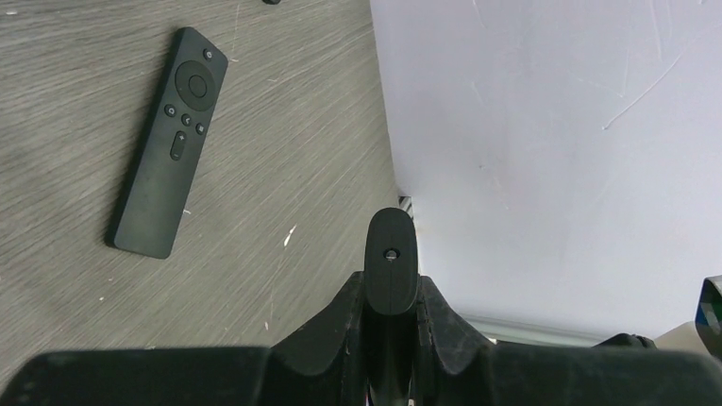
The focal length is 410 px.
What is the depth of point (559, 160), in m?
0.607
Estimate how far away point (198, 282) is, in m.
0.305
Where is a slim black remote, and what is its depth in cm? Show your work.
Pixel: (146, 219)
Opposite edges: (135, 252), (206, 40)
Span in pixels = √((206 − 135)² + (252 − 40)²) = 224 px
Real span ≈ 14.9 cm
Distance from the camera = focal length × real span / span in pixels = 410 × 14.9 / 224 = 27.3 cm
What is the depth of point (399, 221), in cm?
11.7
